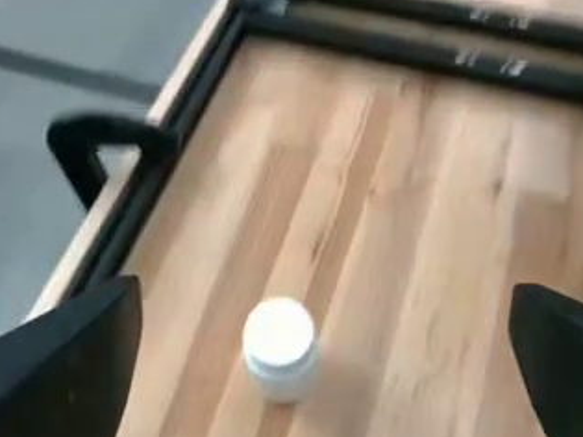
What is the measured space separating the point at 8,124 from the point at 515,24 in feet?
4.767

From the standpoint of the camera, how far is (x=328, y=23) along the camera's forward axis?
1.670 feet

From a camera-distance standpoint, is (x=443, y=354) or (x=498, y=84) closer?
(x=443, y=354)

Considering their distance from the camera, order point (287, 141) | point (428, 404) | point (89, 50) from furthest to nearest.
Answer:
point (89, 50), point (287, 141), point (428, 404)

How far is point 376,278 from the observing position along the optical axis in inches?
15.73

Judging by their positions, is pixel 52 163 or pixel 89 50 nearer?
pixel 52 163

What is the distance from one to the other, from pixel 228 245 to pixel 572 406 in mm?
338

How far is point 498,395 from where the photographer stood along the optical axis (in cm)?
35.7

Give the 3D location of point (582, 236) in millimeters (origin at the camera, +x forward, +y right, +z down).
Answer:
(409, 197, 12)

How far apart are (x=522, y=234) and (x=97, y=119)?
1.002ft

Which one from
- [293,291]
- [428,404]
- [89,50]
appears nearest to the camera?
[428,404]

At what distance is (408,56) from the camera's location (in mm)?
487

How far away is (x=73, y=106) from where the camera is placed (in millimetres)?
1614

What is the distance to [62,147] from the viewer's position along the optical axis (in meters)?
0.438

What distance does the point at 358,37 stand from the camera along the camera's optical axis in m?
0.498

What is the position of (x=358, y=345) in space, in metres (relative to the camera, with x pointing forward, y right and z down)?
(0.377, 0.041, 0.079)

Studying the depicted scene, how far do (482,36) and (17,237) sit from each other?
1.232 metres

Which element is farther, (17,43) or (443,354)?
(17,43)

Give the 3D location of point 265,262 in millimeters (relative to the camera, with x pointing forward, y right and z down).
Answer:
(409, -18, 29)

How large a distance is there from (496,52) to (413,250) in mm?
195

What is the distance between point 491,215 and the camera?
0.421 meters

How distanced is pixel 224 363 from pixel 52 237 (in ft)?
3.790

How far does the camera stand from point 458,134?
45.8 centimetres
